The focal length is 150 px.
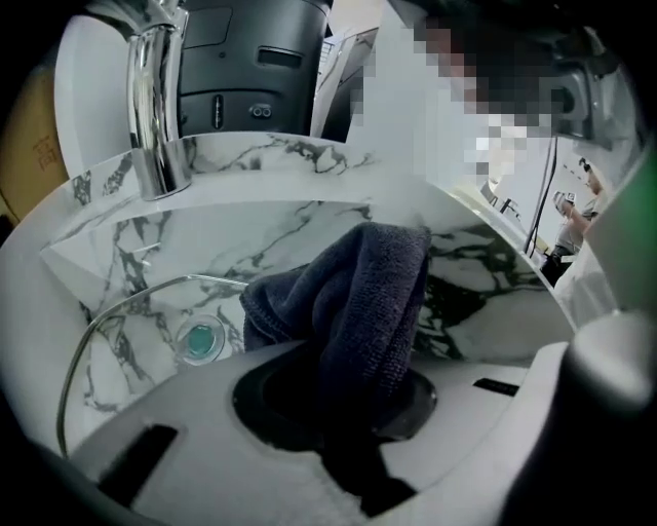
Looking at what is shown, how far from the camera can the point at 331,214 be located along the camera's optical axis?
13.4 centimetres

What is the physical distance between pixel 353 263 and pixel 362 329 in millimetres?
34

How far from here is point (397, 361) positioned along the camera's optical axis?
2.46 inches

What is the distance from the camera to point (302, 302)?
95mm

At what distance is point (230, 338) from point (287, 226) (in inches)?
5.39

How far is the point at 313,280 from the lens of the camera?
9.1cm

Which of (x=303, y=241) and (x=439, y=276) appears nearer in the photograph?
(x=439, y=276)

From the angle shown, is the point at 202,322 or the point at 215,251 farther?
the point at 202,322

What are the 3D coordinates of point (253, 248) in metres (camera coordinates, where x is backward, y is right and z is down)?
(-0.129, -0.067, -0.012)

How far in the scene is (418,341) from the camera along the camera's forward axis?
0.115 m

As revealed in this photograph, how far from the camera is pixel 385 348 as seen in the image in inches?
2.50

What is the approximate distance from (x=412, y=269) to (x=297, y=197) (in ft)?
0.322

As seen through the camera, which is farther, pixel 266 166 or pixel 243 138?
pixel 266 166

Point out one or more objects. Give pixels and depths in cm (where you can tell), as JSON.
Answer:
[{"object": "dark blue cloth", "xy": [358, 299], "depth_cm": 7.0}, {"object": "lid", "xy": [140, 297]}]

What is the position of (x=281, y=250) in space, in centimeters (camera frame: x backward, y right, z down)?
(-14.3, -4.5, -1.1)

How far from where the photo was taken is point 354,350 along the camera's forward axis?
65 mm

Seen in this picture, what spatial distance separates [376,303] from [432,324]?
75mm

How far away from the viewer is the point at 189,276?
0.396 feet
